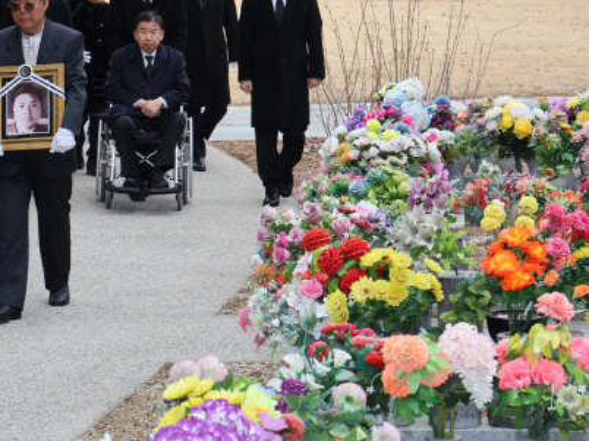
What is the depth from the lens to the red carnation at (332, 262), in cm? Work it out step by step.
Edge pixels: (330, 247), (330, 275)
Real size parallel to the image plane ≈ 9.9 cm
Apparent size = 275 - 247 = 28 px
Focal length ≈ 2370 px
Depth = focal length × real size / apparent size = 2370 × 9.9 / 28 = 838.0 cm
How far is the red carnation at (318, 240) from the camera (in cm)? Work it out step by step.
Edge pixels: (302, 243), (329, 233)
Real size parallel to the image plane ≈ 10.8 cm
Apparent size = √((329 - 302)² + (243 - 233)²) = 29 px
Depth = focal length × real size / apparent size = 2370 × 10.8 / 29 = 882.6 cm
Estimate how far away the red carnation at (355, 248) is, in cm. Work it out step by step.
Edge pixels: (340, 248), (370, 248)
Real size parallel to the image plane ≈ 10.8 cm
Apparent size = 370 - 340 = 30 px
Depth = focal length × real size / apparent size = 2370 × 10.8 / 30 = 853.2 cm
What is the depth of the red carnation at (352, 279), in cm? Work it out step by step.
Edge pixels: (340, 289), (362, 269)
Real size parallel to the image plane ≈ 10.3 cm
Apparent size = √((362 - 340)² + (289 - 269)²) = 30 px
Depth = focal length × real size / apparent size = 2370 × 10.3 / 30 = 813.7 cm
